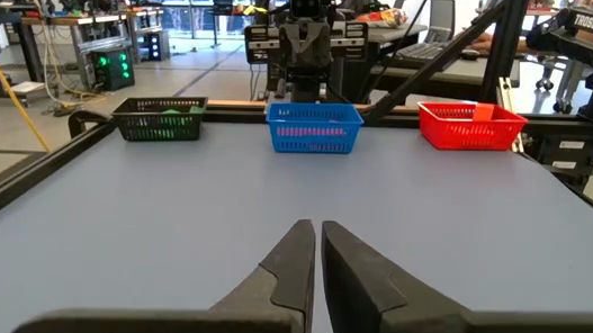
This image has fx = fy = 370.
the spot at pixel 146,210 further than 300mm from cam Yes
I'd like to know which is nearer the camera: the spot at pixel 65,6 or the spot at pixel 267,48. The spot at pixel 267,48
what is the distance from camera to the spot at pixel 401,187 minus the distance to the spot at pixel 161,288 191mm
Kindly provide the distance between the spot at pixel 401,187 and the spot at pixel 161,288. 331mm
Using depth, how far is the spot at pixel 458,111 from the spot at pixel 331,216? 415mm
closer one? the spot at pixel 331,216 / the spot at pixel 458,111 The spot at pixel 331,216
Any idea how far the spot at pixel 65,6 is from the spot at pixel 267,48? 4826mm
